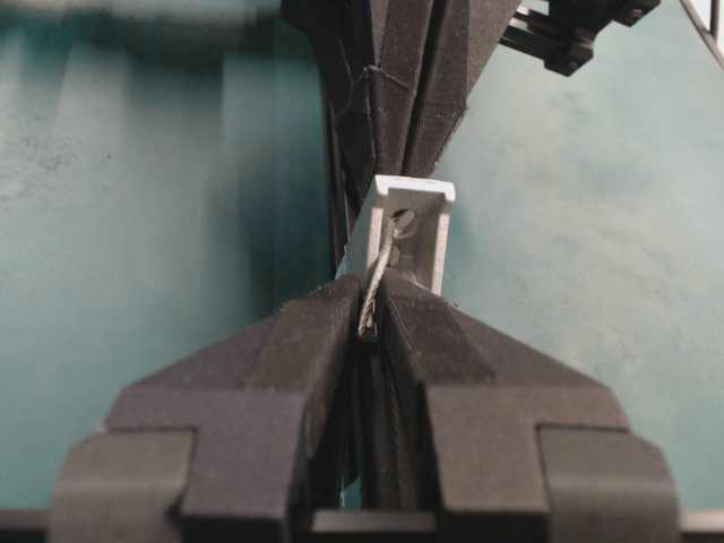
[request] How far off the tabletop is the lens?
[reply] ~17.5cm
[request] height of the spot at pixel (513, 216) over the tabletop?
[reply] ~0.0cm
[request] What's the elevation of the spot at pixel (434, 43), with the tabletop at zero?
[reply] ~8.1cm
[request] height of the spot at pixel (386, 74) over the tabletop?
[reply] ~7.6cm
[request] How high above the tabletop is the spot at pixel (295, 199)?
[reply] ~0.0cm
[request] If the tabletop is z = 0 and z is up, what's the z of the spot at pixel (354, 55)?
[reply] ~7.0cm
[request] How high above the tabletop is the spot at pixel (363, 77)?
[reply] ~7.3cm
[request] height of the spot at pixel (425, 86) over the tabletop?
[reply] ~7.5cm
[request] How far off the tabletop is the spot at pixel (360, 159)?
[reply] ~5.7cm
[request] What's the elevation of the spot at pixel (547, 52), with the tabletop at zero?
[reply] ~5.4cm
